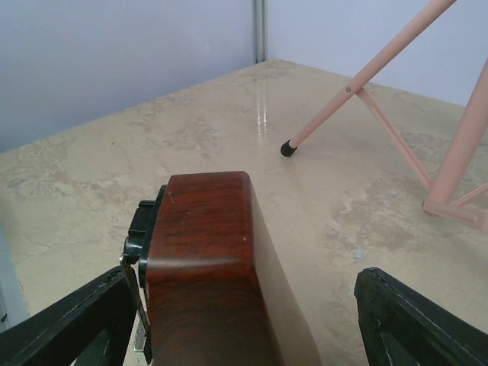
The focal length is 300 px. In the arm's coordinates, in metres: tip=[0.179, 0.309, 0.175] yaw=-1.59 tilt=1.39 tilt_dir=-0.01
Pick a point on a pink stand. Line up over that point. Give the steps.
Pink stand: at (473, 123)
Going straight down, the gripper lands at: (246, 285)
Offset right in the image ≈ 0.176 m
Offset up in the image ≈ 0.156 m
Image right, in the arm's axes = (cos(yaw), sin(yaw)) = (cos(-1.59), sin(-1.59)) = (-0.019, -1.000)
Image up, in the arm's axes = (-sin(yaw), cos(yaw)) = (1.000, -0.019)
Move = offset right * image right + offset up * image up = 0.176 * (-0.019, -1.000) + 0.156 * (1.000, -0.019) = (0.153, -0.179) m
New position = tip + move = (0.179, 0.309) + (0.153, -0.179) = (0.332, 0.130) m
Length of the move = sqrt(0.153^2 + (-0.179)^2) = 0.235 m
Already lined up (within 0.02 m)? 0.235 >= 0.02, so no
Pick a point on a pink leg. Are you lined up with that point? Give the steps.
Pink leg: at (385, 55)
Going straight down, the gripper lands at: (246, 285)
Offset right in the image ≈ 0.125 m
Offset up in the image ≈ 0.224 m
Image right, in the arm's axes = (cos(yaw), sin(yaw)) = (cos(-1.59), sin(-1.59)) = (-0.019, -1.000)
Image up, in the arm's axes = (-sin(yaw), cos(yaw)) = (1.000, -0.019)
Move = offset right * image right + offset up * image up = 0.125 * (-0.019, -1.000) + 0.224 * (1.000, -0.019) = (0.222, -0.129) m
New position = tip + move = (0.179, 0.309) + (0.222, -0.129) = (0.401, 0.180) m
Length of the move = sqrt(0.222^2 + (-0.129)^2) = 0.257 m
Lined up (within 0.02 m)? 0.257 >= 0.02, so no
